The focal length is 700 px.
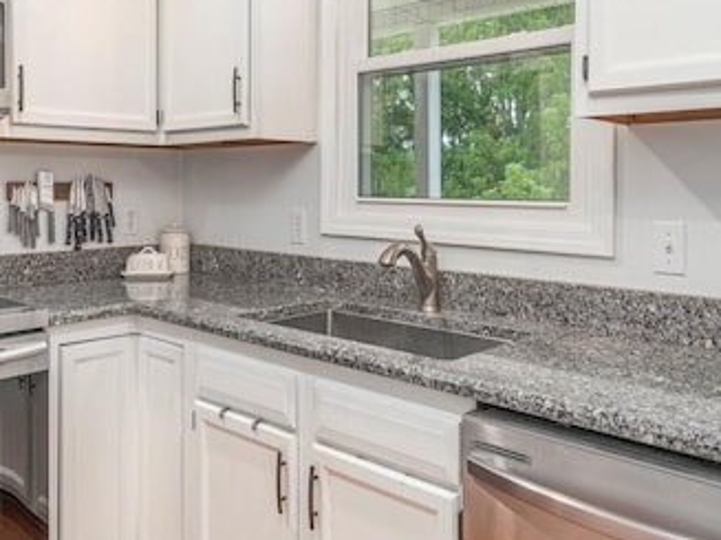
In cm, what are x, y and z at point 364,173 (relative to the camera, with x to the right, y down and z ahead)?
(1, -33, 229)

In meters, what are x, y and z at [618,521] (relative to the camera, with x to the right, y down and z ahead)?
(0.38, 0.37, 1.14)

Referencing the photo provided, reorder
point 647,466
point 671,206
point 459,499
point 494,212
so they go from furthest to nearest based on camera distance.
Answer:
1. point 494,212
2. point 671,206
3. point 459,499
4. point 647,466

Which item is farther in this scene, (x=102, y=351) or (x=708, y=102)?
(x=102, y=351)

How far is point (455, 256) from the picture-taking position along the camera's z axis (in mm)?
2029

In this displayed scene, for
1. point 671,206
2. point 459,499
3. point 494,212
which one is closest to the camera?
point 459,499

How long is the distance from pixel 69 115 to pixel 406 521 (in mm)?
1529

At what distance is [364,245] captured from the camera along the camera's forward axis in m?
2.25

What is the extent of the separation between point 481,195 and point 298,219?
2.25 feet

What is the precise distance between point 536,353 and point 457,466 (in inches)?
12.5

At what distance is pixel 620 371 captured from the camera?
1401 millimetres

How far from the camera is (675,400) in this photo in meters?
1.22

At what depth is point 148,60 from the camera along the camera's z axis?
229 centimetres

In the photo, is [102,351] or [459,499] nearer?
[459,499]

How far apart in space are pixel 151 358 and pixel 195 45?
3.37ft

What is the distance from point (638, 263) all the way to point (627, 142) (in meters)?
0.29

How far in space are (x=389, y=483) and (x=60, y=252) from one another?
1.55 metres

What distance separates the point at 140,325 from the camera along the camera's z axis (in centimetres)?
199

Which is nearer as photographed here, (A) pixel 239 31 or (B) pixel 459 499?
(B) pixel 459 499

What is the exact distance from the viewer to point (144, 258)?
247 cm

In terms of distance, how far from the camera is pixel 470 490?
1.33 meters

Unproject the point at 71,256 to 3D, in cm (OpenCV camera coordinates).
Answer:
(-104, -5, 244)

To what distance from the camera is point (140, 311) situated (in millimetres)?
1962
